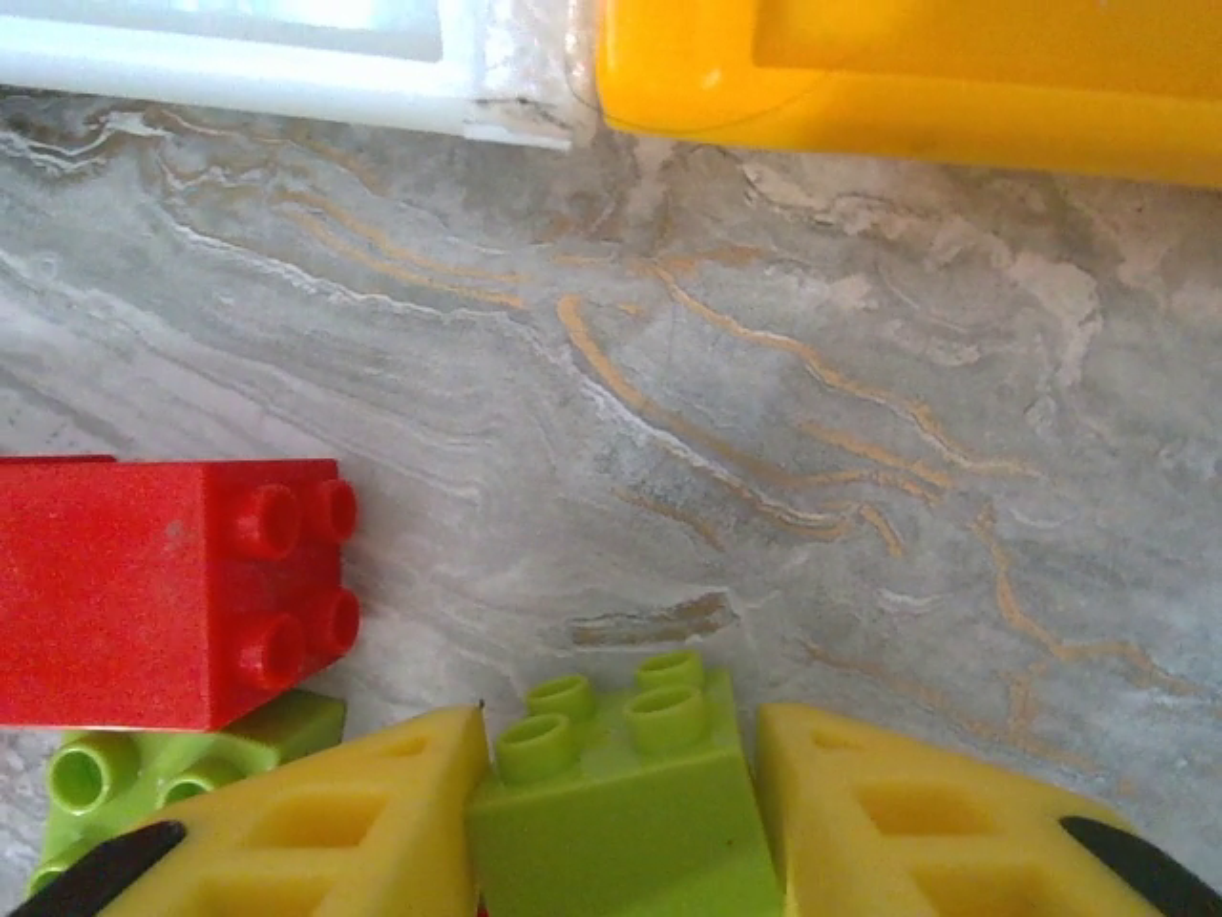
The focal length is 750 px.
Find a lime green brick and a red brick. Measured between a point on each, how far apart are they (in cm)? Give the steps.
Lime green brick: pixel (611, 824), depth ≈ 7.9 cm
Red brick: pixel (174, 583), depth ≈ 8.6 cm
Gap in the image plane ≈ 5.6 cm
Depth gap = 8.6 - 7.9 = 0.7 cm
Total distance = √(gap in the image plane² + depth gap²) = √(5.6² + 0.7²) = 5.6 cm
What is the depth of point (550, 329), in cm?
11.2
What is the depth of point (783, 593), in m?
0.108
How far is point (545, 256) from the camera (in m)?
0.112
